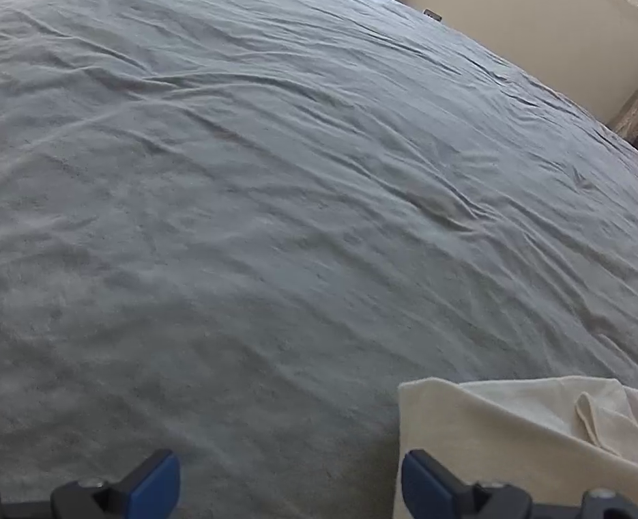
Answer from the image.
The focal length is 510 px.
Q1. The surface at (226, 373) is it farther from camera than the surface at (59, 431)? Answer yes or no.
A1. yes

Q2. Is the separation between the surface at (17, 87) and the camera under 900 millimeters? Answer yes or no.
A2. yes

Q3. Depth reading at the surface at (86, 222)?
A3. The surface at (86, 222) is at a depth of 264 millimeters.

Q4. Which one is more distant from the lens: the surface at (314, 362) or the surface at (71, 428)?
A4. When the surface at (314, 362) and the surface at (71, 428) are compared by camera distance, the farther is the surface at (314, 362).

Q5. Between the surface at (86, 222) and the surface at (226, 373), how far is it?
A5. The distance from the surface at (226, 373) to the surface at (86, 222) is 121 millimeters.

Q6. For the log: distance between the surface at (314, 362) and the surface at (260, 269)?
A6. The actual distance between the surface at (314, 362) and the surface at (260, 269) is close to 64 millimeters.

